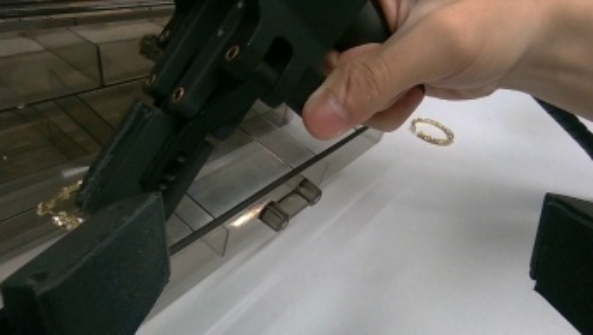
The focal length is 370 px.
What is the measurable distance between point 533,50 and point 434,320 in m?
0.143

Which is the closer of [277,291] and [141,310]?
[141,310]

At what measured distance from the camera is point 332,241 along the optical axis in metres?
0.223

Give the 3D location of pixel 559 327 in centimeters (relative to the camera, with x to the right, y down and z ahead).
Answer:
(15.1, 9.2, 20.2)

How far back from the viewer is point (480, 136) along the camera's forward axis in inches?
14.70

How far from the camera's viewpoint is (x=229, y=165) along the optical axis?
0.852 ft

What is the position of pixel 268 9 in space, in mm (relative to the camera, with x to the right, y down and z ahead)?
(-8, -45, 107)

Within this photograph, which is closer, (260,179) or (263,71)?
(263,71)

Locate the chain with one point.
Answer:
[59,207]

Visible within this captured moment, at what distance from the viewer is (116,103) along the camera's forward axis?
17.6 centimetres

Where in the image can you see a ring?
(430, 131)

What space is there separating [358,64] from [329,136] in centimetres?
2.9

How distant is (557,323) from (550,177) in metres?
0.180

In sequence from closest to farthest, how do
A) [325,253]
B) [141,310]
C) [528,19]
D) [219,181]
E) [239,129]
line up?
[141,310], [528,19], [325,253], [219,181], [239,129]

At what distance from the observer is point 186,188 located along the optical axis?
0.427 feet

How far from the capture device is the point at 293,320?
0.177 metres

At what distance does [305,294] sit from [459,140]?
0.817 ft

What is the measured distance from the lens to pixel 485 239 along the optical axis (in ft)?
0.821

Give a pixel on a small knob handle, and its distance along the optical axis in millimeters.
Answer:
(287, 205), 173 millimeters

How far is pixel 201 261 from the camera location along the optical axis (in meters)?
0.151
